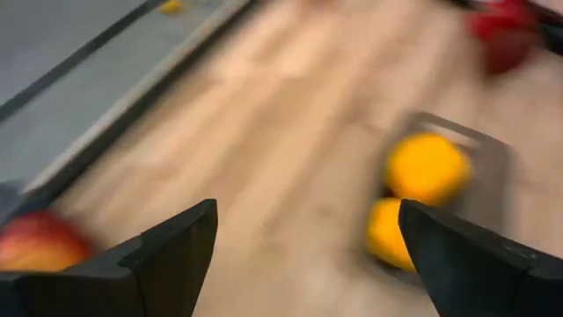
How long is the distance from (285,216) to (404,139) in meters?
0.178

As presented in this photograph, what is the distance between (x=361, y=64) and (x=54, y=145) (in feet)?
4.564

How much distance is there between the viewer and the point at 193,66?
1.440 feet

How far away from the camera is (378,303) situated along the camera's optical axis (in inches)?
13.00

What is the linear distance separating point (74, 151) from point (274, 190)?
0.261 metres

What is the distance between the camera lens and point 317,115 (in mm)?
422

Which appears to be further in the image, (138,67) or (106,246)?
(138,67)

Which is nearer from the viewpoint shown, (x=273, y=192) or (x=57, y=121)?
(x=273, y=192)

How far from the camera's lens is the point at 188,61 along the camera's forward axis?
0.433 m

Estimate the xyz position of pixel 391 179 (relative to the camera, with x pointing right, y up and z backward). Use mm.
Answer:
(133, -22, -354)

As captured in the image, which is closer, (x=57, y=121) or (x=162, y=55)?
(x=57, y=121)

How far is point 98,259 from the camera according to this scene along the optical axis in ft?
0.205

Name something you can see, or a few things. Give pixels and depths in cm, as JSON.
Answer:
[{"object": "apple", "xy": [36, 245], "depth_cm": 26.1}]

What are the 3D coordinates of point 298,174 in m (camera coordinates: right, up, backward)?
(0.020, -0.018, -0.386)

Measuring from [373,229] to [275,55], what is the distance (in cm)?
30.8

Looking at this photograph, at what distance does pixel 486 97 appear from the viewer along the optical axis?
457mm

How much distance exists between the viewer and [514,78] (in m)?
0.477

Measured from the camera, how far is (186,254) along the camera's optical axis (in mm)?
79
